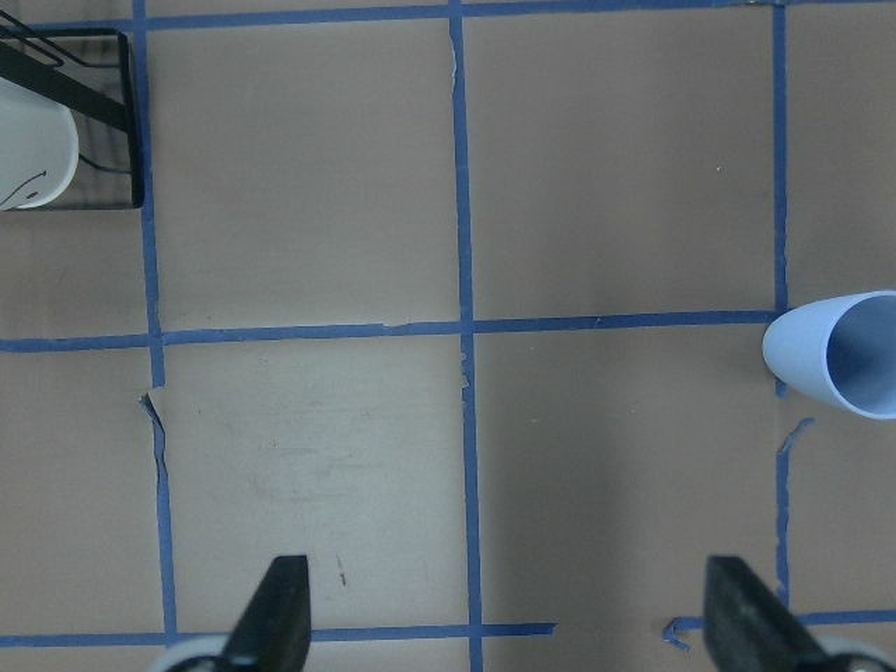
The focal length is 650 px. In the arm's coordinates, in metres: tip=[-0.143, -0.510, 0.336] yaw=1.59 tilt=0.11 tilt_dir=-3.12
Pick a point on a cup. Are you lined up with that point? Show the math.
Cup: pixel (809, 356)
Where the gripper would land: (472, 413)
Offset right in the image ≈ 0.214 m
Offset up in the image ≈ 0.041 m
Image right, in the arm's axes = (cos(yaw), sin(yaw)) = (cos(1.59), sin(1.59)) = (-0.019, 1.000)
Image up, in the arm's axes = (-sin(yaw), cos(yaw)) = (-1.000, -0.019)
Move = offset right * image right + offset up * image up = 0.214 * (-0.019, 1.000) + 0.041 * (-1.000, -0.019) = (-0.045, 0.213) m
New position = tip + move = (-0.143, -0.510) + (-0.045, 0.213) = (-0.188, -0.297) m
Distance to move = sqrt((-0.045)^2 + 0.213^2) = 0.218 m
Lined up (within 0.02 m)? 0.218 >= 0.02, so no
